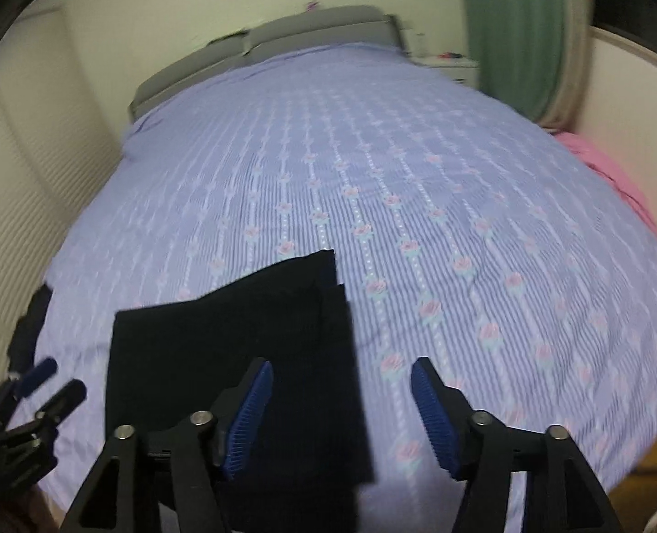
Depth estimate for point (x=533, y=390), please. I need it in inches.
7.3 in

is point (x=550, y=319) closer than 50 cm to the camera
yes

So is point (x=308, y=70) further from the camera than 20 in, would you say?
yes

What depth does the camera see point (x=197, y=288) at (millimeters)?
349 mm

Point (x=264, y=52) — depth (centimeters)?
133.8 cm

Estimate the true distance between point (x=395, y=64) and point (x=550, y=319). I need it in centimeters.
130.9 cm

